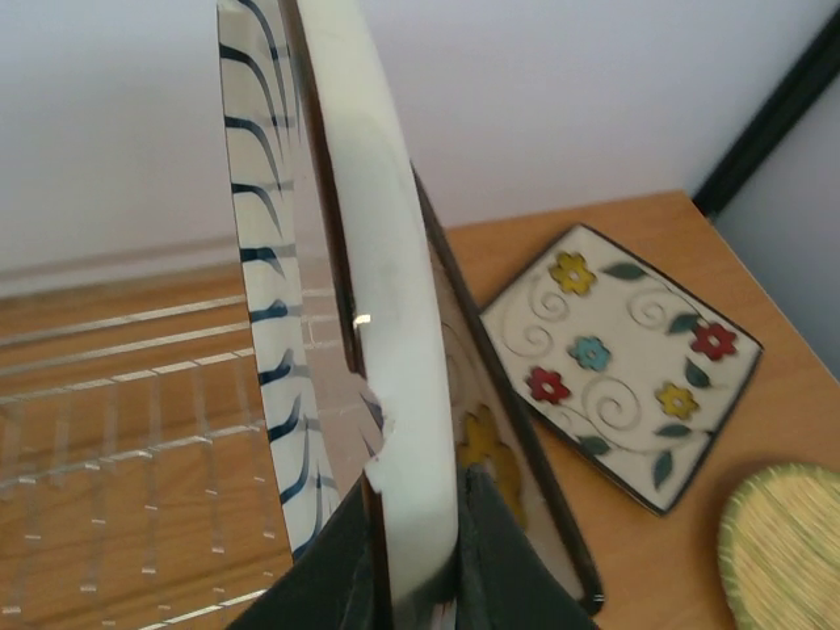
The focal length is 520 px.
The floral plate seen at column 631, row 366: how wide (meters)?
0.213 m
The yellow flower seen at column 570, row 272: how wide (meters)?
0.046 m
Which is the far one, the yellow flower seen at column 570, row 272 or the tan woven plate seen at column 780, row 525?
the yellow flower
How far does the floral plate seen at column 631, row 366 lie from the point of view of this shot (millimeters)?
450 mm
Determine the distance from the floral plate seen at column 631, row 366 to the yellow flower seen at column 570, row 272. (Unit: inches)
4.2 in
